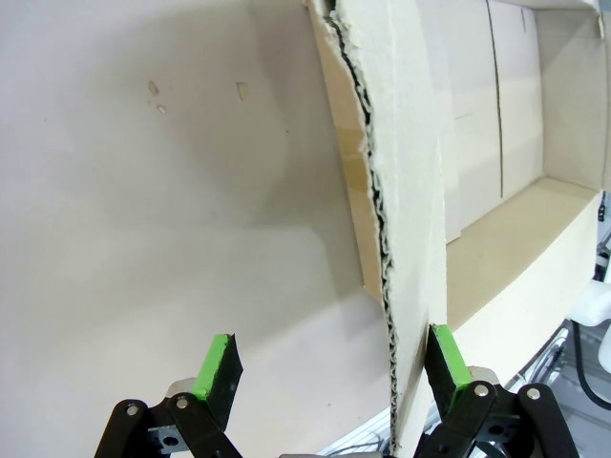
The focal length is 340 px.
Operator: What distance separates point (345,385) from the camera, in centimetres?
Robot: Point (345,385) sits about 35.7 centimetres away.
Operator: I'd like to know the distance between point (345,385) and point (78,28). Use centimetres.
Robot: 39.5 centimetres
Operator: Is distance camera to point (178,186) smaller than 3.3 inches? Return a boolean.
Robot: False
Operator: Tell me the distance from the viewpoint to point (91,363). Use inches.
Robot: Its depth is about 8.3 inches.
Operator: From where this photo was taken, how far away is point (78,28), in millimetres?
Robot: Approximately 141 millimetres.
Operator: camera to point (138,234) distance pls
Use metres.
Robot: Close to 0.205 metres.
